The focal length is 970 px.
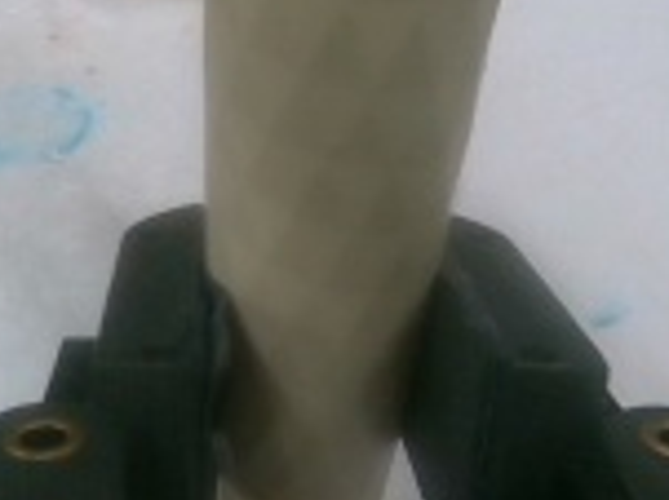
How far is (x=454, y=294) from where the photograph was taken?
89 millimetres

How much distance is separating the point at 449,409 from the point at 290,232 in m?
0.022

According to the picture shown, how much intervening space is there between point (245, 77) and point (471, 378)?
0.102ft

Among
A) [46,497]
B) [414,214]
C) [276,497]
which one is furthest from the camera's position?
[276,497]

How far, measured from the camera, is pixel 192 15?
384mm

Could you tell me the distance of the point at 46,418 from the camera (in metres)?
0.071

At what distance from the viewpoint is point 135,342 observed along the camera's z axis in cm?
7.8

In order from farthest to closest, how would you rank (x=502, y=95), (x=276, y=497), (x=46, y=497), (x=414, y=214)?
(x=502, y=95)
(x=276, y=497)
(x=414, y=214)
(x=46, y=497)

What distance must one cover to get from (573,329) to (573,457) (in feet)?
0.036

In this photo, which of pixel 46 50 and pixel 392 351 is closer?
pixel 392 351

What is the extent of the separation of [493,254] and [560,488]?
0.024 meters

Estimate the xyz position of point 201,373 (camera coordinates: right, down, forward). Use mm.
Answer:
(-11, 10, 77)

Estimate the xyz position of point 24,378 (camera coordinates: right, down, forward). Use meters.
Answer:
(-0.089, 0.037, 0.268)

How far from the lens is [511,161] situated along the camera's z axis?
0.324 meters

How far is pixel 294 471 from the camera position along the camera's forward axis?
101mm

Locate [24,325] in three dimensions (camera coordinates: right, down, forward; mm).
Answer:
(-93, 23, 281)

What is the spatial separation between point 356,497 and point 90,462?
4.8 cm

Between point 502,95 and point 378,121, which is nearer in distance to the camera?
point 378,121

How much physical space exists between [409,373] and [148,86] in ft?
0.915

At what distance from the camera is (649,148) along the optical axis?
32.6 centimetres

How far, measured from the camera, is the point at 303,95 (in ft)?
0.247

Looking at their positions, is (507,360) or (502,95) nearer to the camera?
(507,360)

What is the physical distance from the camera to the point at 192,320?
0.272 ft
